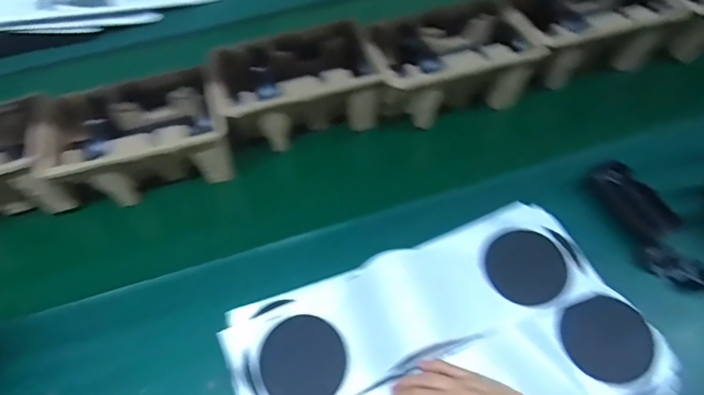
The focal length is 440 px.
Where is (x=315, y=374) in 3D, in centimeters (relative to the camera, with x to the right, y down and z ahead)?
(-3.8, 18.4, 45.4)

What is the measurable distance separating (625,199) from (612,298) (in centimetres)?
14.8

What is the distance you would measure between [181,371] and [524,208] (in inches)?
17.78

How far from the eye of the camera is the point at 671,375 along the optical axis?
46.7 cm

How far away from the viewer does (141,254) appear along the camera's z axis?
66.8 centimetres

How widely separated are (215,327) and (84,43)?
69.4 centimetres

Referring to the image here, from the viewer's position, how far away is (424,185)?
2.392ft

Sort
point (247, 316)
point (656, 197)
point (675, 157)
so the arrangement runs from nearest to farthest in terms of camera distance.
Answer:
1. point (247, 316)
2. point (656, 197)
3. point (675, 157)

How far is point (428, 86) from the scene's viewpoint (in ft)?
1.97

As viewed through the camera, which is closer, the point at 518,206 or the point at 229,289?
the point at 229,289

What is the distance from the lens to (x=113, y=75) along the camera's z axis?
918mm

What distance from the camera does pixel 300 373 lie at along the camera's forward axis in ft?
1.48

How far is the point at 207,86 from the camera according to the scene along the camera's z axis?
582 mm

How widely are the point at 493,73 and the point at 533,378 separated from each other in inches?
15.95

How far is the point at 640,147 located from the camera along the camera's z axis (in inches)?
27.64

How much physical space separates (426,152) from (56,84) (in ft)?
2.54

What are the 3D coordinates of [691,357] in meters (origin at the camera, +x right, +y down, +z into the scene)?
(0.560, 0.265, 0.761)

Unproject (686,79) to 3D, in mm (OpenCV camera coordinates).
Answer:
(540, -191, 750)

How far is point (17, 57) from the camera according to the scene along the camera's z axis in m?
0.82

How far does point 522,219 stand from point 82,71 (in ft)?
2.92

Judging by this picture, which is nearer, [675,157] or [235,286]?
[235,286]

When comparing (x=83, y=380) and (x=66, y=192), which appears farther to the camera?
(x=66, y=192)

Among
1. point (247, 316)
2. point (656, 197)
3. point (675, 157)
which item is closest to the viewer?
point (247, 316)
